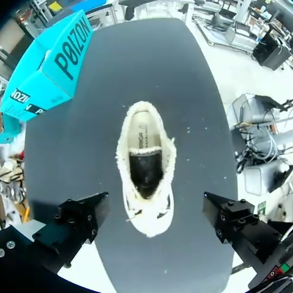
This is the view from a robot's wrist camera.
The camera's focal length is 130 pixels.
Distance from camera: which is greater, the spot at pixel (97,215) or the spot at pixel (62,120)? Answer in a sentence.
When the spot at pixel (97,215) and the spot at pixel (62,120) are compared by camera distance, the farther is the spot at pixel (62,120).

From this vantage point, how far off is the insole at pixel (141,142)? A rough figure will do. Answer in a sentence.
In camera coordinates, the insole at pixel (141,142) has a depth of 0.25 m.

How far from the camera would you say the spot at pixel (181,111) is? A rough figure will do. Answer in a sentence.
Looking through the camera, the spot at pixel (181,111) is about 0.28 m away.

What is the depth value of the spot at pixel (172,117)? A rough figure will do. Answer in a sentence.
The spot at pixel (172,117) lies at roughly 0.28 m from the camera.

